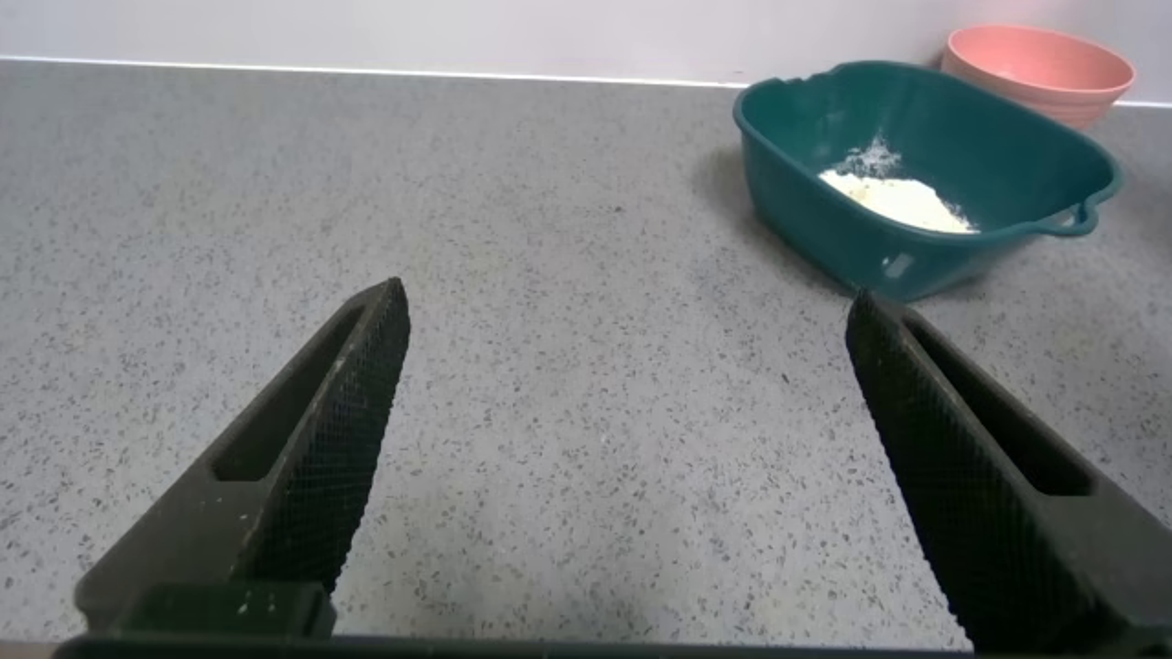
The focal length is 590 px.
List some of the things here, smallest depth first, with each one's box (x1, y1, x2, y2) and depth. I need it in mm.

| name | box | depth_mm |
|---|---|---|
| teal plastic bowl | [734, 62, 1121, 300] | 417 |
| white powder | [820, 137, 976, 232] | 485 |
| pink bowl | [941, 26, 1135, 128] | 531 |

